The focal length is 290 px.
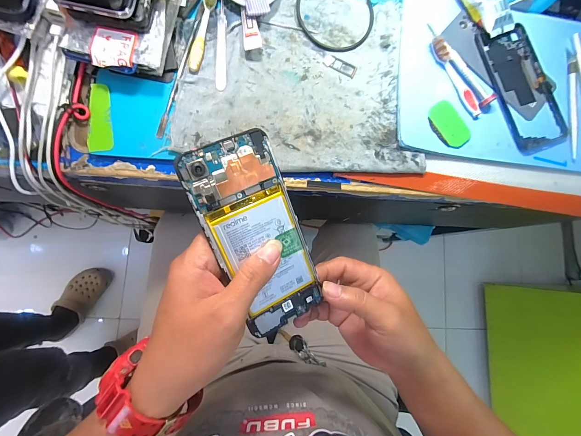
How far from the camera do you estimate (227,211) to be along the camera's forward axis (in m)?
0.215

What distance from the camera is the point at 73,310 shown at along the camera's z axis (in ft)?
3.113

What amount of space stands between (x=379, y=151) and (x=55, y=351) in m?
0.729

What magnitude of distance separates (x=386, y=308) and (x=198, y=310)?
0.150 m

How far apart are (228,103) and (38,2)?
194 millimetres

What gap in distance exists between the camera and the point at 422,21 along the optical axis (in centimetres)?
36.5

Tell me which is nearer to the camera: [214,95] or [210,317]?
[210,317]

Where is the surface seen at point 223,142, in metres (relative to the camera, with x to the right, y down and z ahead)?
(-0.048, -0.054, 0.207)

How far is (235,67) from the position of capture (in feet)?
1.086

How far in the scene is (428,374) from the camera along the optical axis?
0.260m

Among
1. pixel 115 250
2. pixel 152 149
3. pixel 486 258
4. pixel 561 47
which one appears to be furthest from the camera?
pixel 486 258

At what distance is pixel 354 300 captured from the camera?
0.242 meters

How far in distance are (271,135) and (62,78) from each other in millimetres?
227

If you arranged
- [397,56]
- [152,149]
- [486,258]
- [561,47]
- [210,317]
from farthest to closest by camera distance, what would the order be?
[486,258] > [561,47] > [397,56] > [152,149] > [210,317]

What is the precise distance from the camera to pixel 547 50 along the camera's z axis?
0.402 meters

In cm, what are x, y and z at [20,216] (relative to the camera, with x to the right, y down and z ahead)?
(-93.0, -0.6, 100.6)

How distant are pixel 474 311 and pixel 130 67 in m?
1.364

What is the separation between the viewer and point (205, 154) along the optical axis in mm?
204

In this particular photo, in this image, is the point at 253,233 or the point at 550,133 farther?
the point at 550,133

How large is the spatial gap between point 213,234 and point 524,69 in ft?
1.442

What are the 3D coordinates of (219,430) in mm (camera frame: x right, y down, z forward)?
(-73, 219, 300)

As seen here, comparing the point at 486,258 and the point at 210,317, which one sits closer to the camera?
the point at 210,317

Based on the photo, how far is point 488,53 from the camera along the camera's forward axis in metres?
0.364
